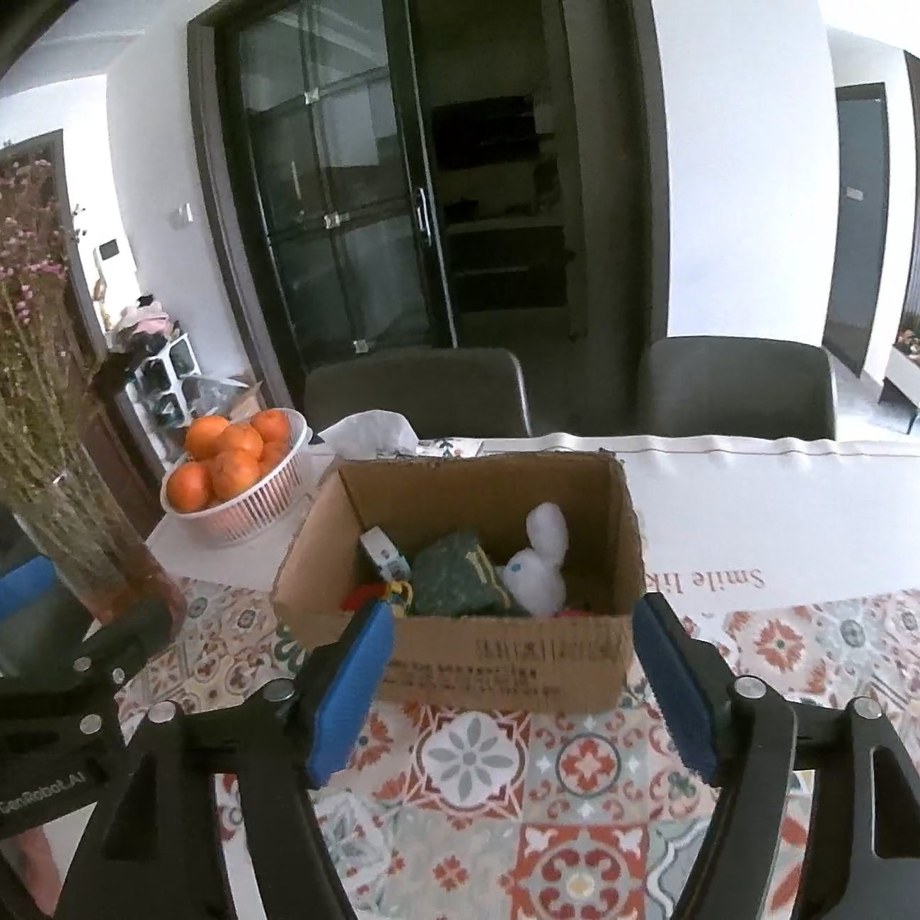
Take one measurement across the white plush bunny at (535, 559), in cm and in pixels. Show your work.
Real size ≈ 4.2 cm
Edge pixels: (510, 559), (562, 561)
Size in pixels = √((562 - 510)² + (561 - 559)²) = 52 px
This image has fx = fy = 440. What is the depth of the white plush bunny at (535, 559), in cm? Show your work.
Distance from the camera = focal length · real size / size in pixels = 440 · 4.2 / 52 = 35.5 cm
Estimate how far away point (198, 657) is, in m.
0.37
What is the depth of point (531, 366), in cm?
235.7
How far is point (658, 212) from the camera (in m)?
1.04
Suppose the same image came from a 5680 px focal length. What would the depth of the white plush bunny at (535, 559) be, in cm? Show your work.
Distance from the camera = focal length · real size / size in pixels = 5680 · 4.2 / 52 = 458.8 cm
